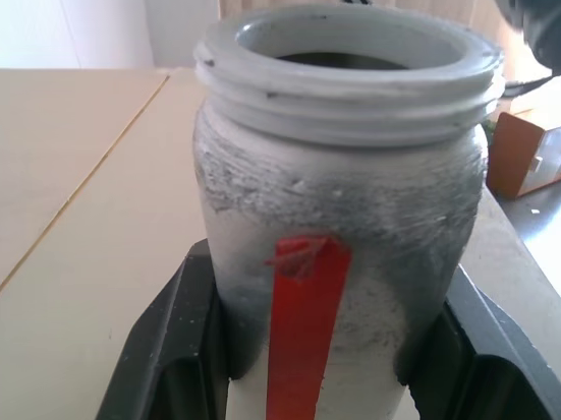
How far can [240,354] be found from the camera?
7.1cm

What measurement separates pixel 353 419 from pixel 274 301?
1.36 inches

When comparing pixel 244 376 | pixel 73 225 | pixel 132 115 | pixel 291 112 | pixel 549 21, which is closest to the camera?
pixel 291 112

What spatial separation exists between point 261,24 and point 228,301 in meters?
0.044

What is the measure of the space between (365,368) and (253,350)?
1.9 centimetres

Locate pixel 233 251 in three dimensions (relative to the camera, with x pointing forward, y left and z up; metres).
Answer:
(0.060, 0.007, -0.006)

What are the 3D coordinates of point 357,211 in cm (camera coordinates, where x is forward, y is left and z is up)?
(5.4, -1.0, 0.0)

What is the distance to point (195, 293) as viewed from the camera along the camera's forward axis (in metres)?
0.067

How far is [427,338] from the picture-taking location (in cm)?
6.9

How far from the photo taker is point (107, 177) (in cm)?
39.1

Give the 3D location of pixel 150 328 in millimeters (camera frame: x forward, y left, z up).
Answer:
(62, 21, -19)

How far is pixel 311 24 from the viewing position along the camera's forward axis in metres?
0.065

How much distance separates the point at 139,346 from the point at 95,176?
373 millimetres

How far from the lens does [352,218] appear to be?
5.4cm

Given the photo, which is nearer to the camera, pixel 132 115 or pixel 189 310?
pixel 189 310

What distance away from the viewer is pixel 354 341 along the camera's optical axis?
6.1 centimetres

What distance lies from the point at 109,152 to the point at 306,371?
0.426 metres

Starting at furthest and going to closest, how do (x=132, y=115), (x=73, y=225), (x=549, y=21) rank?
(x=132, y=115), (x=73, y=225), (x=549, y=21)

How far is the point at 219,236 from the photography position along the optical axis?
0.061m

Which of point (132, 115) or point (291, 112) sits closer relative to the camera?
point (291, 112)

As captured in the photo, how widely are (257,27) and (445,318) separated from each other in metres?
0.055

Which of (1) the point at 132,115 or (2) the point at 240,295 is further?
(1) the point at 132,115

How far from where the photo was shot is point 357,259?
0.182 feet
